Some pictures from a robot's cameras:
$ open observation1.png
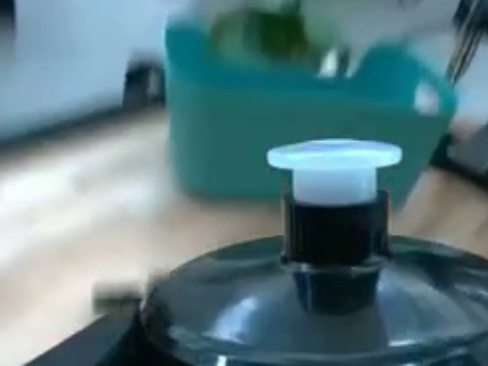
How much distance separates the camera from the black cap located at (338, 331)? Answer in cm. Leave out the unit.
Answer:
8.2
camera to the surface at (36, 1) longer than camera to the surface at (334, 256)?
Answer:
yep
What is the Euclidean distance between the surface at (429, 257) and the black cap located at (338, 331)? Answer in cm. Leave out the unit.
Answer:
2.7
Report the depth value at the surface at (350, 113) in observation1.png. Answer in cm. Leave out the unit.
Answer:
55.0
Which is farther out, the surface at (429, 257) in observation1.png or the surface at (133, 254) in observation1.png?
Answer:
surface at (133, 254) in observation1.png
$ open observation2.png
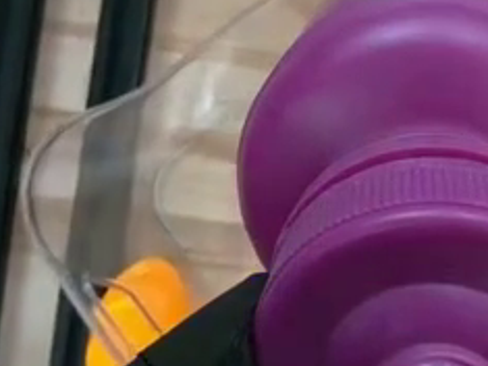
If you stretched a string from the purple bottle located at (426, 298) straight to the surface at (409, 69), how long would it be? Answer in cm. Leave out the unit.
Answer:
4.5
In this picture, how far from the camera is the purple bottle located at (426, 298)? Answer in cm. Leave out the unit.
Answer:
7.5
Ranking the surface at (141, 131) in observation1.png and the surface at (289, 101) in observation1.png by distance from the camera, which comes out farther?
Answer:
surface at (141, 131) in observation1.png
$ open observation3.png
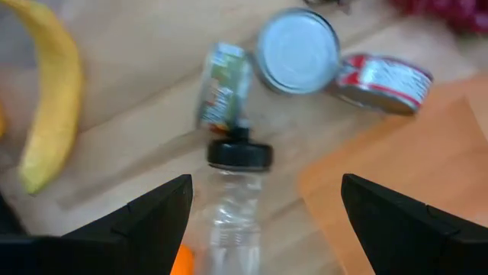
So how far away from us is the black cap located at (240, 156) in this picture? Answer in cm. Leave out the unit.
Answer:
22.4
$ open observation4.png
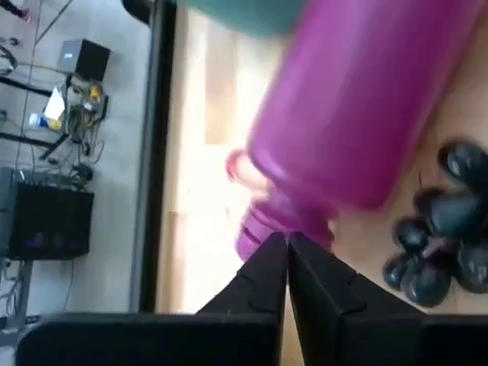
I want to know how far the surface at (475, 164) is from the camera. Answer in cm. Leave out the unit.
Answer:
11.9
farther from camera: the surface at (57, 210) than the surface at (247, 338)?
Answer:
yep
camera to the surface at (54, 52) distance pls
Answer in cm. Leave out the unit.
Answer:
380.3
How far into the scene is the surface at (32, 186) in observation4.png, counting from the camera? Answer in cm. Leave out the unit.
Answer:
228.9
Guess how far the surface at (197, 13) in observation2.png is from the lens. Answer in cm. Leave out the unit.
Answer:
34.9
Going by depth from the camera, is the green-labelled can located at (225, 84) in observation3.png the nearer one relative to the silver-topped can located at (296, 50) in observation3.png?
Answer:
yep
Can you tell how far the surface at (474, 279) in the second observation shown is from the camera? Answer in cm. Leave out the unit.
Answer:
7.4
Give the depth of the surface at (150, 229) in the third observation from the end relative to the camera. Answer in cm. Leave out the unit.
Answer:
35.2
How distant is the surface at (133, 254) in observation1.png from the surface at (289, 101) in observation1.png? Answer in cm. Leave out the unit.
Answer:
17.9
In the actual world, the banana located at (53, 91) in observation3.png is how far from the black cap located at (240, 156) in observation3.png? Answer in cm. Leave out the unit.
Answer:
20.0
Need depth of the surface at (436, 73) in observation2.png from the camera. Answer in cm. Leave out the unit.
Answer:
10.5
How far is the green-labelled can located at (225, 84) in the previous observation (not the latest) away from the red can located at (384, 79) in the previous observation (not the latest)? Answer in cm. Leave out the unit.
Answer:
14.1
